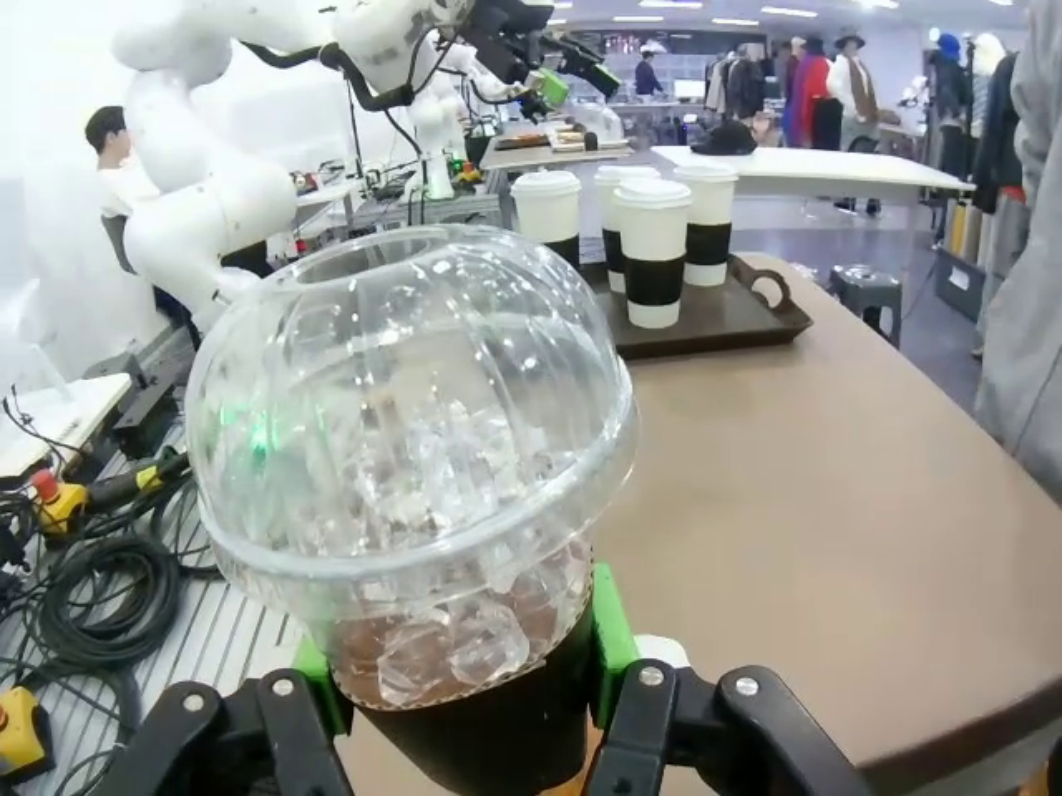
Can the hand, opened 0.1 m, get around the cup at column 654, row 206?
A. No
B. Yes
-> B. Yes
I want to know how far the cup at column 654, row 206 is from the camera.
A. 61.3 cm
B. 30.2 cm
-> A. 61.3 cm
